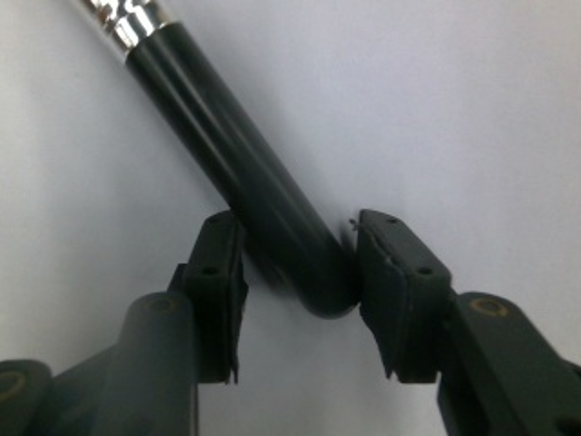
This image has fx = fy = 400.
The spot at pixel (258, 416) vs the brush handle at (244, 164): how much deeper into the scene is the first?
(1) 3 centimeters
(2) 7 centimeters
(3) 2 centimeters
1
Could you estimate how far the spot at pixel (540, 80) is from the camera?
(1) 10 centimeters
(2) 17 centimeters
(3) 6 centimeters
1
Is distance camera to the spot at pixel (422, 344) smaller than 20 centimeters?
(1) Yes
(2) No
1
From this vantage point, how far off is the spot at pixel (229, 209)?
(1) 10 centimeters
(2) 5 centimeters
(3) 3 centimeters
1
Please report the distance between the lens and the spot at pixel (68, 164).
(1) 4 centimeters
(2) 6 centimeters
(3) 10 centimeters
3
